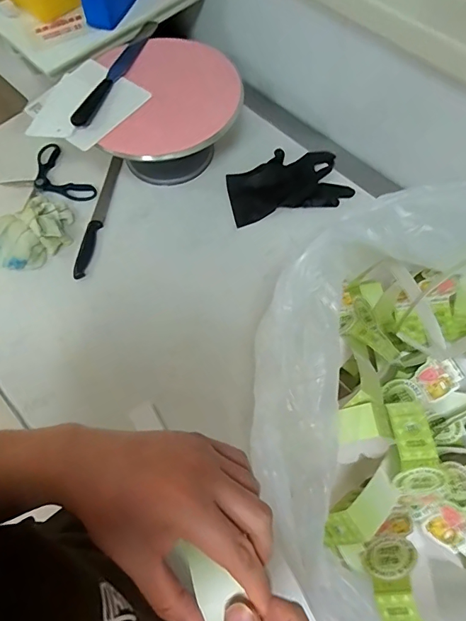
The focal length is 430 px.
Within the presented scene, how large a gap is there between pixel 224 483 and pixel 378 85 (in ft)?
2.75

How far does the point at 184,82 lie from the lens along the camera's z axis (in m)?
0.74

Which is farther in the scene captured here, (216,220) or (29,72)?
(29,72)

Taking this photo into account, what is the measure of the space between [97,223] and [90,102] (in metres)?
0.20

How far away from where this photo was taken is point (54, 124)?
686 millimetres

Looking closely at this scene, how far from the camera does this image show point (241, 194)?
81.7cm

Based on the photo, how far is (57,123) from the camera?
27.03 inches

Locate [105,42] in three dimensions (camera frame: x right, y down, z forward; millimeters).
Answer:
(-234, -492, 783)

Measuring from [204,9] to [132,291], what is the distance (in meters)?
0.65

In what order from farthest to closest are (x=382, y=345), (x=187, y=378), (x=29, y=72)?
(x=29, y=72) → (x=187, y=378) → (x=382, y=345)

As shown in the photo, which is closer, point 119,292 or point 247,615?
point 247,615

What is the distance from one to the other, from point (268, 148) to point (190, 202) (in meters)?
0.18

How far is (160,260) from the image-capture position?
2.538 ft

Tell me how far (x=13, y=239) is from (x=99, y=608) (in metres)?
0.63

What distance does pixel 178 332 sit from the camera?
2.435 feet

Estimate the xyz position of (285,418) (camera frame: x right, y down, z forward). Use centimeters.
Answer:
(5.3, 11.2, 44.0)

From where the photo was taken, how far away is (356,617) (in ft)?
1.51

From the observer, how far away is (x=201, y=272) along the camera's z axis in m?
0.77

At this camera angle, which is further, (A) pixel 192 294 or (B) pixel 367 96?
(B) pixel 367 96

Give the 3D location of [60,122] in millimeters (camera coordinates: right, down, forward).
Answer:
(-280, -304, 687)

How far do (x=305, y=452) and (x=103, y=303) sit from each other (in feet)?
1.55

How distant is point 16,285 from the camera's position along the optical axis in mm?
750

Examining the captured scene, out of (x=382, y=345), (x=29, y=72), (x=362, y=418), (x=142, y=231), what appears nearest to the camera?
(x=362, y=418)
